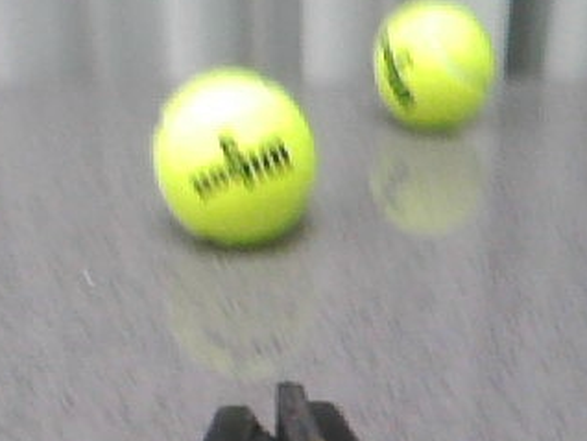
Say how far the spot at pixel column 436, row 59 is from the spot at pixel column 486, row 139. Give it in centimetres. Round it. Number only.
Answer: 6
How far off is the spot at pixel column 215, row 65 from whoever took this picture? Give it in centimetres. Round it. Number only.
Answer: 67
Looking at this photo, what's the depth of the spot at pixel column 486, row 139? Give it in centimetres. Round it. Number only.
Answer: 54
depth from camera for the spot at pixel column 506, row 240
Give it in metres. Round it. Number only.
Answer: 0.40
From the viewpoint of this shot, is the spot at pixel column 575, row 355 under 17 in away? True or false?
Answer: true
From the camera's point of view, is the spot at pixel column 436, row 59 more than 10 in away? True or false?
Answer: true
